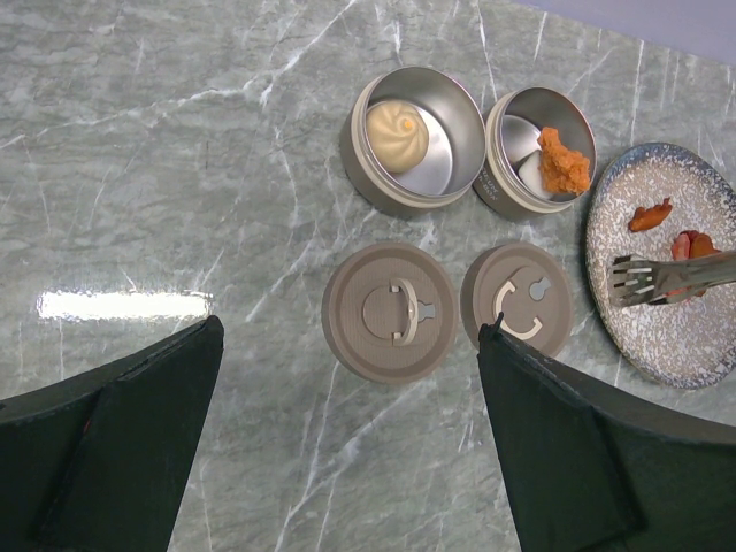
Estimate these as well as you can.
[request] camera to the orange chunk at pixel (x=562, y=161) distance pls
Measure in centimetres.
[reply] 39.2 centimetres
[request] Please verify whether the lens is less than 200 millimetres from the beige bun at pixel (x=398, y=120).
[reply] no
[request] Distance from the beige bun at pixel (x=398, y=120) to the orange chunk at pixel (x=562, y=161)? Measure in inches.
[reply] 6.0 inches
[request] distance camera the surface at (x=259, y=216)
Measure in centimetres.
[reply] 35.4 centimetres
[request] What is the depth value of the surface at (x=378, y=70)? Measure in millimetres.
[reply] 408 millimetres
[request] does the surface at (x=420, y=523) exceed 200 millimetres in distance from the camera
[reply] yes
